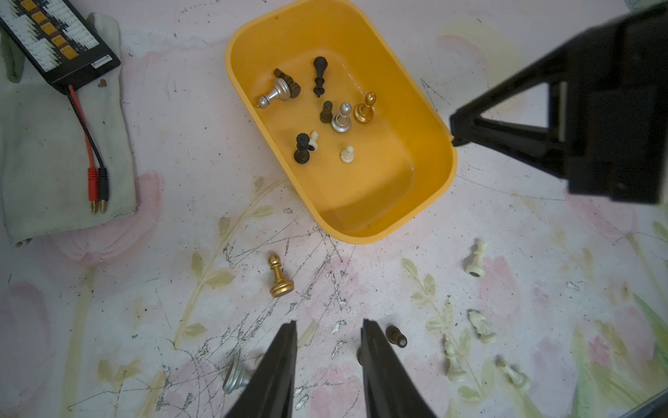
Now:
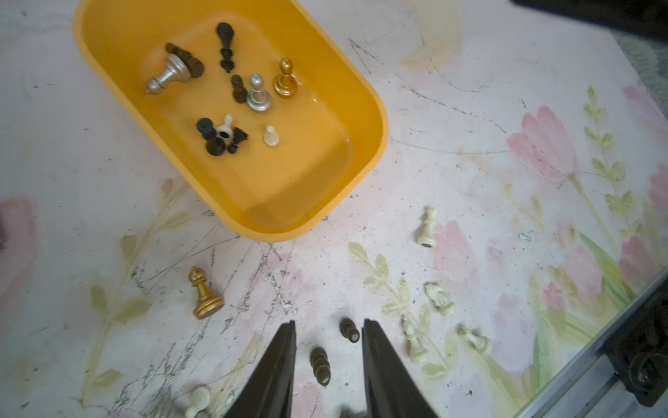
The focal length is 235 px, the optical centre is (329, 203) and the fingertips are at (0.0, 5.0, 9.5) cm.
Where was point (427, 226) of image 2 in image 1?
[476, 256]
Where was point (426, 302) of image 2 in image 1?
[468, 328]
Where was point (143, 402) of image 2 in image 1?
[218, 357]
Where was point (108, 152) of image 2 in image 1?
[219, 148]
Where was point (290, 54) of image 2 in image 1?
[371, 88]
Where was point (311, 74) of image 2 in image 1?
[387, 107]
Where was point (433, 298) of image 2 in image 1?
[475, 325]
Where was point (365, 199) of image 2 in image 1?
[421, 222]
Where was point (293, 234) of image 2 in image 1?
[363, 240]
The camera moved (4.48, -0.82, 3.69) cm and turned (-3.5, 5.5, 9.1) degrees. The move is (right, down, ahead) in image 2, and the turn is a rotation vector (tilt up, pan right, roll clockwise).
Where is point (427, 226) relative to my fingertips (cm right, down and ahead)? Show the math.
In image 1: (476, 256)
Lens distortion: small
Without the rotation = (476, 256) rotated by (3.5, -5.5, -9.1) degrees = (450, 218)
Parallax in x = 450 - 427 = 23 px
Pixels from centre = 450 - 329 = 121 px
Depth = (focal length * move right - pixels from centre * move ahead) / parallax = (235 * 4.48 - 121 * 3.69) / 23 = (1052.8 - 446.49) / 23 = 606.31 / 23 = 26.4 cm
Right of the camera ~ 11.0 cm
Down from the camera ~ 2.4 cm
From the fingertips = (right, down, depth) - fingertips = (11.0, 2.4, 26.4) - (0.0, 5.0, 9.5) = (11.0, -2.6, 16.9) cm
Is that point where the fingertips would close? no
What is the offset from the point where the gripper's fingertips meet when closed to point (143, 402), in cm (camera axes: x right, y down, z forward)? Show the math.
In image 1: (218, 357)
Lens distortion: small
Without the rotation = (218, 357) rotated by (3.5, -5.5, -9.1) degrees = (220, 361)
Parallax in x = 220 - 143 = 77 px
Pixels from centre = 220 - 329 = -109 px
Depth = (focal length * move right - pixels from centre * move ahead) / parallax = (235 * 4.48 - (-109) * 3.69) / 77 = (1052.8 - (-402.21)) / 77 = 1455.01 / 77 = 18.9 cm
Right of the camera ~ -15.1 cm
Down from the camera ~ 15.1 cm
From the fingertips = (right, down, depth) - fingertips = (-15.1, 15.1, 18.9) - (0.0, 5.0, 9.5) = (-15.1, 10.1, 9.4) cm
Is that point where the fingertips would close? no
